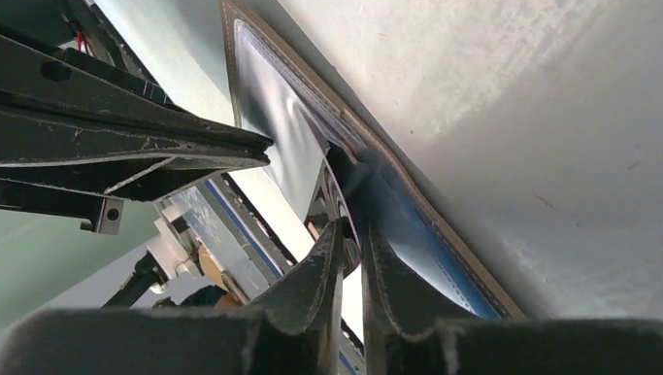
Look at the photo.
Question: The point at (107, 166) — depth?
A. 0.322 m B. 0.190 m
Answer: B

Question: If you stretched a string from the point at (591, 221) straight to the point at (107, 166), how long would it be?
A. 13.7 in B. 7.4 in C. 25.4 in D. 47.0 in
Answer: B

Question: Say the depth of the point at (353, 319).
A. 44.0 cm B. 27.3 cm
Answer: B

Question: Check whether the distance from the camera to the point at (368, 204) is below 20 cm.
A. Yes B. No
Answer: A

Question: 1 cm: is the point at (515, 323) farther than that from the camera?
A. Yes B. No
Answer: A

